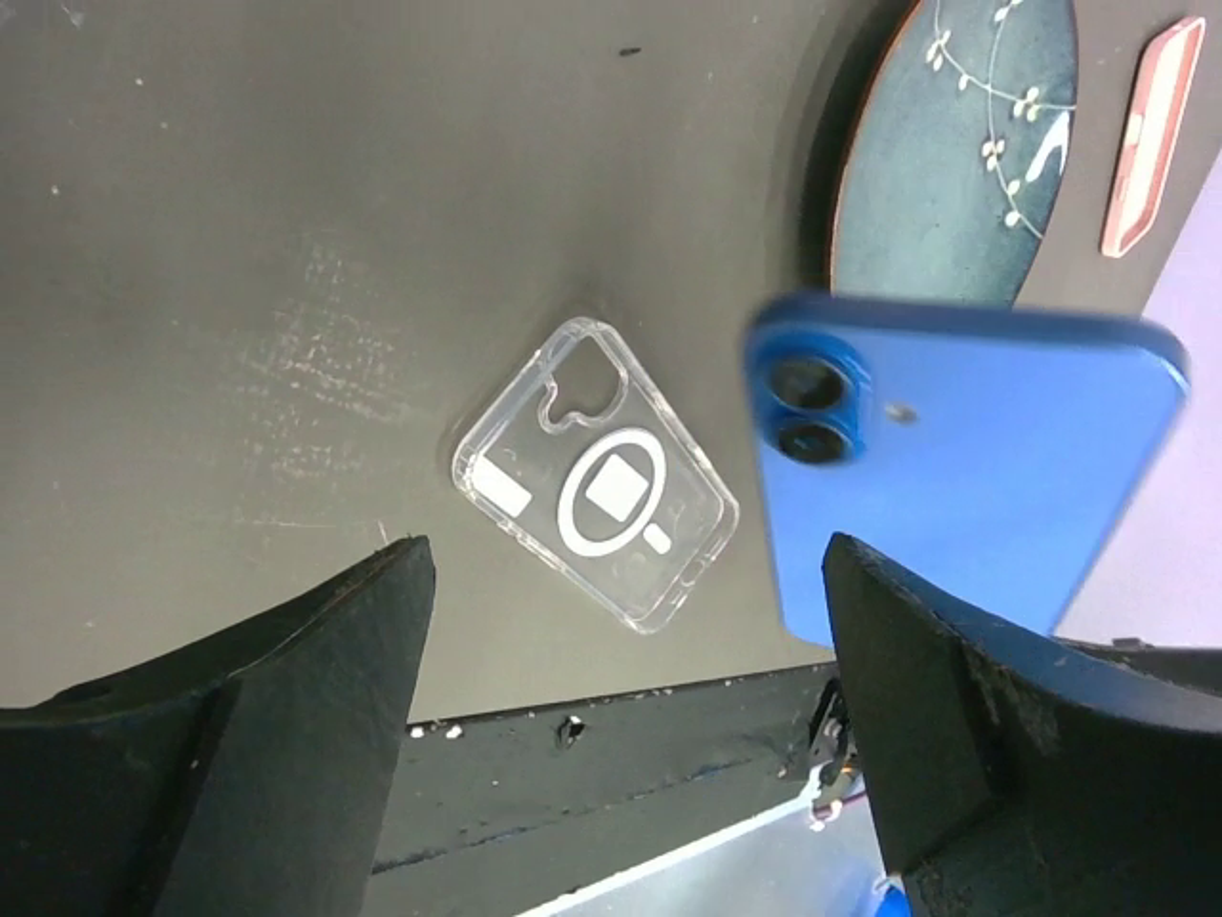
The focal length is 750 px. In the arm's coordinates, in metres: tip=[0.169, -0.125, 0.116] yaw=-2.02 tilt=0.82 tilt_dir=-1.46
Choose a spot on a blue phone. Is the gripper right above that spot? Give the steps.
Blue phone: pixel (974, 440)
Spot straight below the gripper: (388, 407)
Error right in the picture ≈ 0.053 m
Error up in the picture ≈ 0.023 m (measured parallel to the ground, though from here the point appears below the landing spot)
Picture right, in the arm's axes = (cos(yaw), sin(yaw)) = (cos(-2.02), sin(-2.02)) = (-0.434, -0.901)
Picture up, in the arm's axes = (-sin(yaw), cos(yaw)) = (0.901, -0.434)
Move = error right × picture right + error up × picture up = 0.053 × (-0.434, -0.901) + 0.023 × (0.901, -0.434) = (-0.002, -0.058) m
Target = tip + move = (0.169, -0.125) + (-0.002, -0.058) = (0.167, -0.183) m
Length of the move = √((-0.002)² + (-0.058)²) = 0.058 m
Lined up (within 0.02 m)? 0.058 ≥ 0.02, so no
